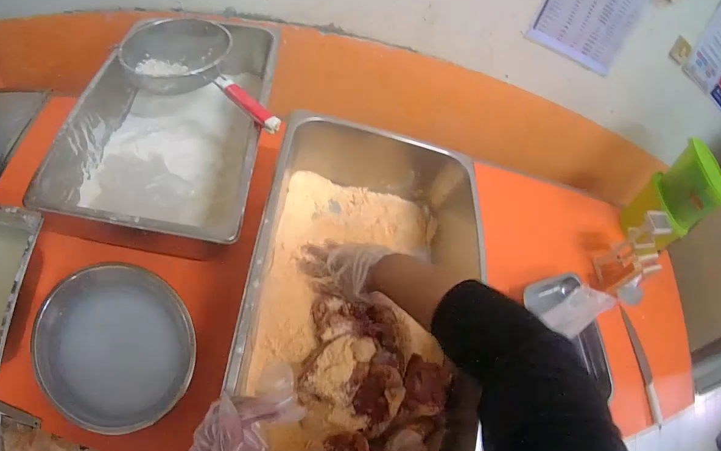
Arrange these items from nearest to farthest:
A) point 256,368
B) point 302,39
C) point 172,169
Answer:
point 256,368 < point 172,169 < point 302,39

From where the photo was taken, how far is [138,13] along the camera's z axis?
0.64m

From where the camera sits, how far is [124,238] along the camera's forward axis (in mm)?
492

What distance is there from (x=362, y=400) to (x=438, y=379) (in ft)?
0.41

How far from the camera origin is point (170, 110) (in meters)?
0.70

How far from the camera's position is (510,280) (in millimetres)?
759

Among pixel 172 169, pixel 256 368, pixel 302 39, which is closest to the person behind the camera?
pixel 256 368

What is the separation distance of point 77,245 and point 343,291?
426 mm

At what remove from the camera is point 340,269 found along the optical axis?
0.52 m

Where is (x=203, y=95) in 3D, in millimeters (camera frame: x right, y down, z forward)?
(-346, -300, 762)

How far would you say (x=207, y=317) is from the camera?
1.647 ft

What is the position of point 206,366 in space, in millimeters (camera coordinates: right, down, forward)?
(-220, 215, 497)

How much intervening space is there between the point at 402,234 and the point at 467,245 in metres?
0.14

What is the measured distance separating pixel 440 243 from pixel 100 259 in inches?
22.48

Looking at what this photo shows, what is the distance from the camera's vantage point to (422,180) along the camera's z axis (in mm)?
700

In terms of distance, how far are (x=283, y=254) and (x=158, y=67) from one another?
0.48 metres

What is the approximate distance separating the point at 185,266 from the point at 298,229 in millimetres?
202

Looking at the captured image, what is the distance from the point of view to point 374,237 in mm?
663

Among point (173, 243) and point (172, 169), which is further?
point (172, 169)

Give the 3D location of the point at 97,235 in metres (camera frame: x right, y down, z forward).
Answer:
(-0.407, 0.017, 0.480)

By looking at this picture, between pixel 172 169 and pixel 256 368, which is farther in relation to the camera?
pixel 172 169

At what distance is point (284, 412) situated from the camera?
30.0 centimetres

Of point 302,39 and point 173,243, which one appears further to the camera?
point 302,39
